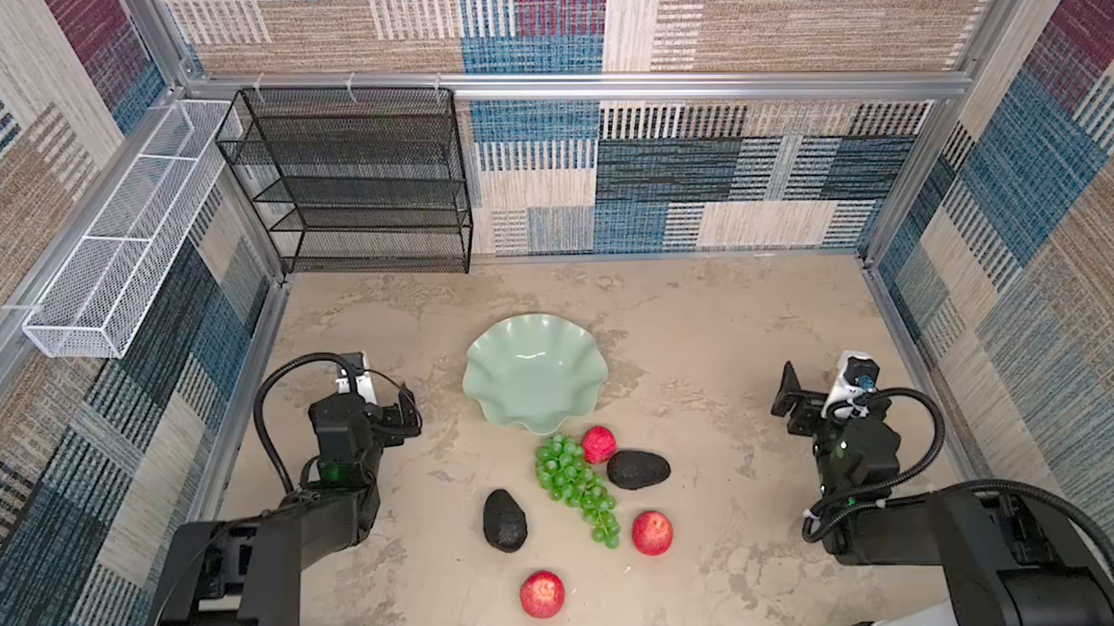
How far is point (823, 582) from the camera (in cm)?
84.6
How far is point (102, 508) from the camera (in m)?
0.790
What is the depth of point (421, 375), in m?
1.065
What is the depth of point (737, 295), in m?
1.191
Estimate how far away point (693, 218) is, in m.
1.214
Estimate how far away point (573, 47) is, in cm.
94.2
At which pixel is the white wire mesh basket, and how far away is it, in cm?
(93, 309), 71.2 cm
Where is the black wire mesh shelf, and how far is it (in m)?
(341, 179), 1.126 m
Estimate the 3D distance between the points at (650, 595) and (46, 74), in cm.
97.2
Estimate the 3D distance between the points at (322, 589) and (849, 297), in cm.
101.5
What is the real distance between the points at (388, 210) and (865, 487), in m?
0.901
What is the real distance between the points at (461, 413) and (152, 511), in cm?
45.6
